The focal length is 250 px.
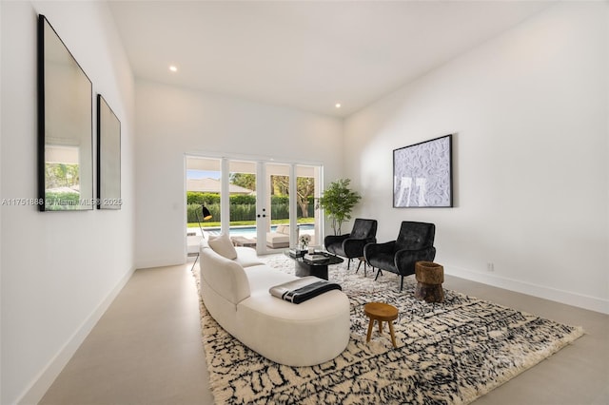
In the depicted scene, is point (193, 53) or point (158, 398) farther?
point (193, 53)

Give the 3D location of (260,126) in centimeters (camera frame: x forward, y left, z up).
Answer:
(587, 103, 177)

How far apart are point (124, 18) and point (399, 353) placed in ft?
16.0

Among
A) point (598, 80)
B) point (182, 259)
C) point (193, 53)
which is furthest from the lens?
point (182, 259)

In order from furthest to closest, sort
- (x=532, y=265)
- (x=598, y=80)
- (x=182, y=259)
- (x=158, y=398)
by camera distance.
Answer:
(x=182, y=259)
(x=532, y=265)
(x=598, y=80)
(x=158, y=398)

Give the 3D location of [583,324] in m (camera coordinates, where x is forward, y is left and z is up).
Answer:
(2.44, -2.72, -1.19)

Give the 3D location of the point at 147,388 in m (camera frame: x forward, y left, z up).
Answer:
(1.63, 1.02, -1.21)

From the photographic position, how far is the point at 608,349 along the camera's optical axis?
6.66 ft

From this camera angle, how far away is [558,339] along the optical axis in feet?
7.02

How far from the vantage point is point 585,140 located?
9.32 feet

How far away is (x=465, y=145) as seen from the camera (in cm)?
400

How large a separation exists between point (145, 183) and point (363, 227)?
4305mm

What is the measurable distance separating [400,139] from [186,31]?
4091mm

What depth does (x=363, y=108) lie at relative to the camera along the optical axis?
6223 millimetres

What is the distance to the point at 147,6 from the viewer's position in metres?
3.05

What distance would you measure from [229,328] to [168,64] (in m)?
4.37

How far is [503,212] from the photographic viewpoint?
3.55m

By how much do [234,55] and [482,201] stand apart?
14.7 feet

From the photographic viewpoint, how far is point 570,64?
9.68 feet

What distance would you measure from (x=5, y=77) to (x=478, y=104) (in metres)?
5.00

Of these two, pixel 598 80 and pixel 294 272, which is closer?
pixel 598 80

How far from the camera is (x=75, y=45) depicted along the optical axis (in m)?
2.17

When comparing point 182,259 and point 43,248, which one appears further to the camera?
point 182,259
